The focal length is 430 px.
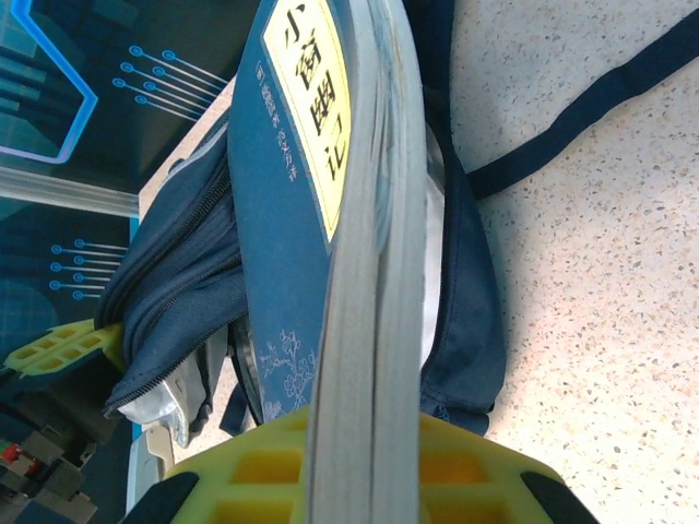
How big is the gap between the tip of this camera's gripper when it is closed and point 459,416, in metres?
0.207

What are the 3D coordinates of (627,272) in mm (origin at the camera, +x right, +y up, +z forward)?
(166, -7, 254)

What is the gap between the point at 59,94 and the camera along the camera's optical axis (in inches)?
25.29

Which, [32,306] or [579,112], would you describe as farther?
[32,306]

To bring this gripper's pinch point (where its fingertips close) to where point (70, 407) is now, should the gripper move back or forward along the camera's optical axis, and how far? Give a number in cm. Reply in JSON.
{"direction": "forward", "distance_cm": 14.5}

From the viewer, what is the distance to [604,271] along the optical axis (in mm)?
263

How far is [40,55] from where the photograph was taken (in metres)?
0.577

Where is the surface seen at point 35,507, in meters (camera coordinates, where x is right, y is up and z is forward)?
(-0.158, -0.123, 0.212)

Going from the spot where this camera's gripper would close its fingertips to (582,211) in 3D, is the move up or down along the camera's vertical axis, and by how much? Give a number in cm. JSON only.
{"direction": "up", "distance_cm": 6.8}

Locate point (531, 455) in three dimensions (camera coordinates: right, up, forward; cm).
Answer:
(12.1, -13.1, 28.4)

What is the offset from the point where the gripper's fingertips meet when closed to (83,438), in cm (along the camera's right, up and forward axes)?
(-15.8, -6.8, 15.3)

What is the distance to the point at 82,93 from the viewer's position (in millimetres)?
645

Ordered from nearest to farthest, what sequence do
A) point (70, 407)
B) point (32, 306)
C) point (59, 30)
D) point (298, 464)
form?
1. point (298, 464)
2. point (70, 407)
3. point (59, 30)
4. point (32, 306)

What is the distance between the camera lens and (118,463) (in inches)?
30.60

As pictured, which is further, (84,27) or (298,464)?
(84,27)

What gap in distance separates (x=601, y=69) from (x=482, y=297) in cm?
16.7

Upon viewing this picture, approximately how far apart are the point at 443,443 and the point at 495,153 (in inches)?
11.48

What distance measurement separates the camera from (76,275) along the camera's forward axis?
2.745 ft

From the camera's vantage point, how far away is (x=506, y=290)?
30.7 centimetres

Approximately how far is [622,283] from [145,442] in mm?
685

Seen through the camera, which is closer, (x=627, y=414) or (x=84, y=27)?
(x=627, y=414)

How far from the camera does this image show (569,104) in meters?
0.287

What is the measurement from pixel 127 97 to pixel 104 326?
1.720 feet

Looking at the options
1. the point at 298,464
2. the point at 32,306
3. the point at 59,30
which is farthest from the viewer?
the point at 32,306

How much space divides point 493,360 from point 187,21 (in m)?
0.565

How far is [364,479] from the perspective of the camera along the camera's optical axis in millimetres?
50

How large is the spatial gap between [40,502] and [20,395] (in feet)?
0.180
